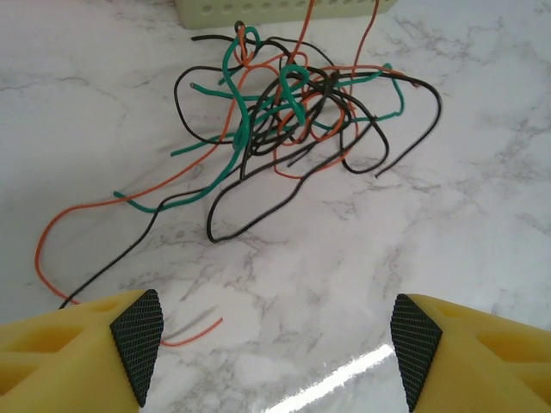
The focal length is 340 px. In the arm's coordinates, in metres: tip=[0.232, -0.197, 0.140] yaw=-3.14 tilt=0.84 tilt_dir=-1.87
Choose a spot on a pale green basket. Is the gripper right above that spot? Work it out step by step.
Pale green basket: pixel (198, 13)
Spot straight below the gripper: (214, 304)
Error right in the image ≈ -0.028 m
Error up in the image ≈ 0.195 m
Image right, in the arm's axes = (cos(yaw), sin(yaw)) = (cos(-3.14), sin(-3.14)) = (-1.000, -0.002)
Image up, in the arm's axes = (-sin(yaw), cos(yaw)) = (0.002, -1.000)
Move = error right × image right + error up × image up = -0.028 × (-1.000, -0.002) + 0.195 × (0.002, -1.000) = (0.028, -0.195) m
New position = tip + move = (0.232, -0.197) + (0.028, -0.195) = (0.260, -0.392) m
Length of the move = √(0.028² + (-0.195)²) = 0.197 m
Lined up (within 0.02 m)? 0.197 ≥ 0.02, so no
